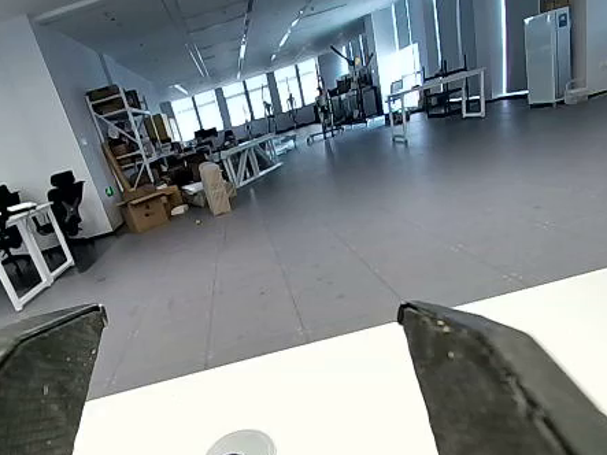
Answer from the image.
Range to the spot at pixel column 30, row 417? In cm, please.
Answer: 6.2 cm
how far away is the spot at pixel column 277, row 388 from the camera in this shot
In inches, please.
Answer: 14.5 in
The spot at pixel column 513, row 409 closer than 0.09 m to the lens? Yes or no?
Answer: yes
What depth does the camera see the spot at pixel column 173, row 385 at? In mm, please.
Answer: 401 mm
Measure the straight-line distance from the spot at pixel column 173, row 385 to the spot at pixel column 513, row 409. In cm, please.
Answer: 40.2 cm
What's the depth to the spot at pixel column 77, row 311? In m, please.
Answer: 0.084 m
